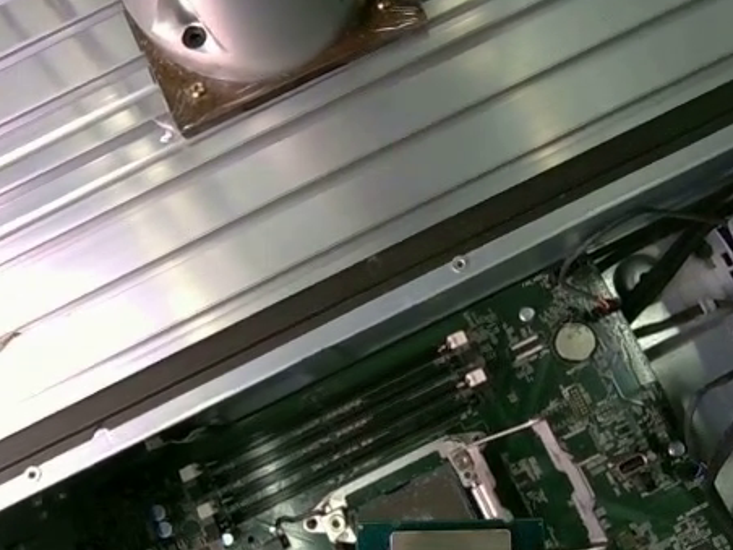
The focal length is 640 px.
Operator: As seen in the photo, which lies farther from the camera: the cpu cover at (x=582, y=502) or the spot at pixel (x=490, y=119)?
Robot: spot at pixel (x=490, y=119)
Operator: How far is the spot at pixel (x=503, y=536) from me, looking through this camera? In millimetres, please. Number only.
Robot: 142
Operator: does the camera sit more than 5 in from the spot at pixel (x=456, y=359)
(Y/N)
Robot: Y
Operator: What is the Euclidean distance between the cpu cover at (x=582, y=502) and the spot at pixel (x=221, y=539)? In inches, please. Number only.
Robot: 7.1
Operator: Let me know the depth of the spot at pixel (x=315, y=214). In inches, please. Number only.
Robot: 14.8
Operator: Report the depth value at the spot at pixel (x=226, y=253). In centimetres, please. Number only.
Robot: 37.8
